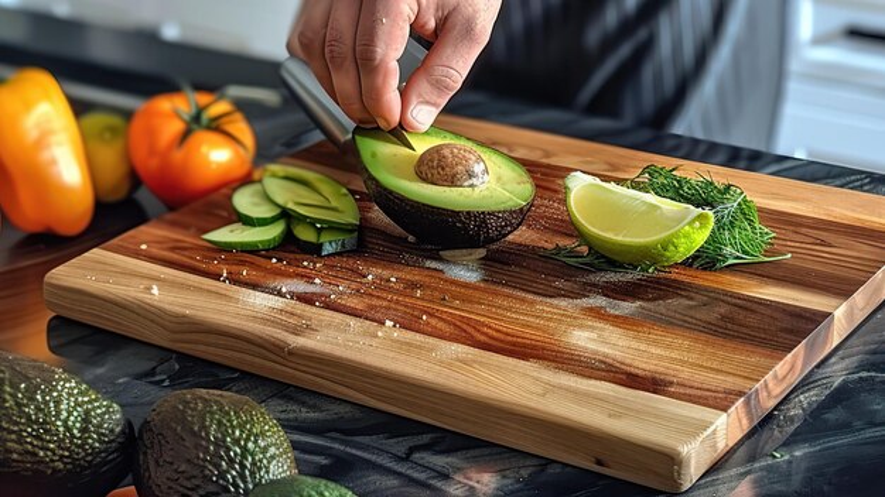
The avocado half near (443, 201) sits 1151 millimetres from the camera.
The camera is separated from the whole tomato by 1282 millimetres.
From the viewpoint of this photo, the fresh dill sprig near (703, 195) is 1160 millimetres away.
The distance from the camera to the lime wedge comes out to 1137 millimetres.
